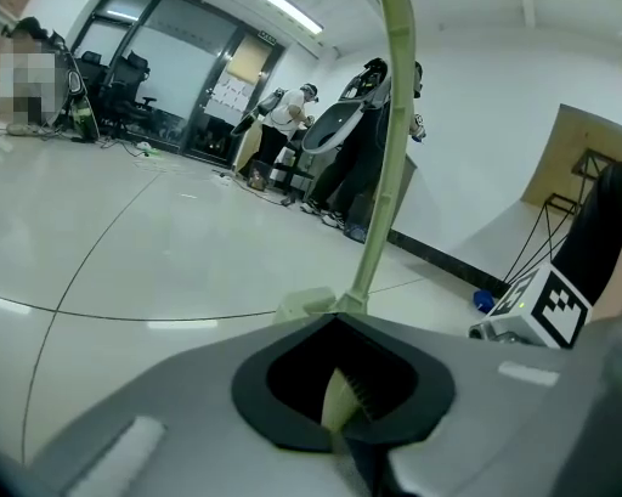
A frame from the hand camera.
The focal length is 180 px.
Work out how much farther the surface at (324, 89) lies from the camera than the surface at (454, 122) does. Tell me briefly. It's 1.36 m farther away.
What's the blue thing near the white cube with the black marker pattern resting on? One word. floor
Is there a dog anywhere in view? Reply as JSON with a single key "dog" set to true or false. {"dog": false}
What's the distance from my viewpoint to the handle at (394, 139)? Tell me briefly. 0.11 m or so.
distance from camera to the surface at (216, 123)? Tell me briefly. 2.51 m or so.
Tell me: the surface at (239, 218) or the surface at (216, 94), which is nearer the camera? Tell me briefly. The surface at (239, 218) is the nearer one.
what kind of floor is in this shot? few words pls shiny pale tiles
